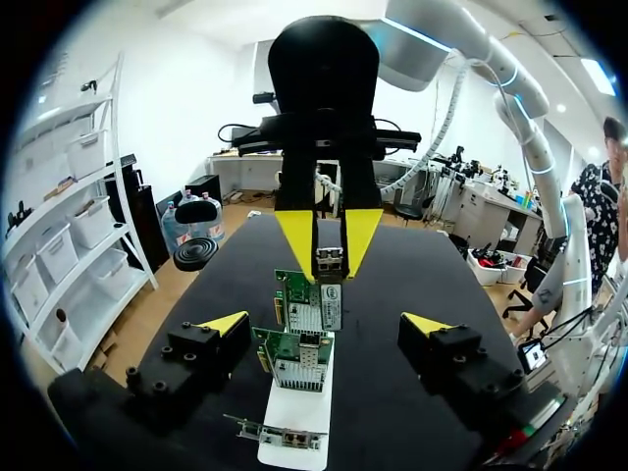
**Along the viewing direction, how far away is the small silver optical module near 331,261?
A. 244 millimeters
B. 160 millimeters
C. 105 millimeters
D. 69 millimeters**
C

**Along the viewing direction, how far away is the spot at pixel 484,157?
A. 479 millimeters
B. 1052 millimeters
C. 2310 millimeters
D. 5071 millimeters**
C

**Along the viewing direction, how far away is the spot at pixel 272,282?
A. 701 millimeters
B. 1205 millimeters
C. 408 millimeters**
C

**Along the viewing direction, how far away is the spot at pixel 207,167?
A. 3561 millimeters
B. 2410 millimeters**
B

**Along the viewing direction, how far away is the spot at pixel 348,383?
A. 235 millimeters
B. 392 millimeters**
A

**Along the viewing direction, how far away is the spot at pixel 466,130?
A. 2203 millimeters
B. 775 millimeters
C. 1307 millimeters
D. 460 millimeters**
A

